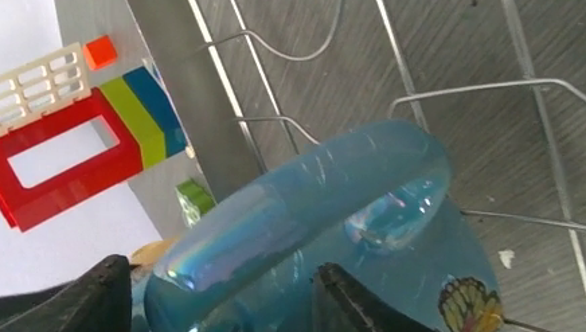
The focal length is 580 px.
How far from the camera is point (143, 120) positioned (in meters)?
0.406

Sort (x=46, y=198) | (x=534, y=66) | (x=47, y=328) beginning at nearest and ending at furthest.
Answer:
(x=47, y=328)
(x=534, y=66)
(x=46, y=198)

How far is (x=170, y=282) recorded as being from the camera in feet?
0.402

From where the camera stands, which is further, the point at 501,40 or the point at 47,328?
the point at 501,40

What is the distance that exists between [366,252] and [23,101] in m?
0.304

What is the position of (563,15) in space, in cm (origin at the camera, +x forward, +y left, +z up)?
(18.1, -7.8, 4.3)

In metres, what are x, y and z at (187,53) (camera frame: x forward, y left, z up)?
(0.267, 0.049, 0.052)

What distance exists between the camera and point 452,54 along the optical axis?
222 millimetres

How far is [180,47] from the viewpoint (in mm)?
265

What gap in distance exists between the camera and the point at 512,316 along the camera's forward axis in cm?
26.0

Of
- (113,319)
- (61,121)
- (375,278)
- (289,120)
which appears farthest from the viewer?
(61,121)

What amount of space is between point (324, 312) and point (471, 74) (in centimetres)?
12.4

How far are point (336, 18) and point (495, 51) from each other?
81mm

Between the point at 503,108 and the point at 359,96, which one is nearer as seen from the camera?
the point at 503,108

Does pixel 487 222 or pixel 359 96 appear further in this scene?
pixel 359 96

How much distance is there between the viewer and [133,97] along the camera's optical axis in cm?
41.6

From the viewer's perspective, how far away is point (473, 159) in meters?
0.237

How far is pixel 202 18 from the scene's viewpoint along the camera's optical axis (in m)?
0.266

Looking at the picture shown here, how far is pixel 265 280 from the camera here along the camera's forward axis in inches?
5.19

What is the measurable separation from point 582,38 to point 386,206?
85mm

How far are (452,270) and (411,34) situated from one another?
106 millimetres

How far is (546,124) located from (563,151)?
0.034ft

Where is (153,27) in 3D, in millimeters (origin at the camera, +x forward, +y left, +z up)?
(258, 62, 62)
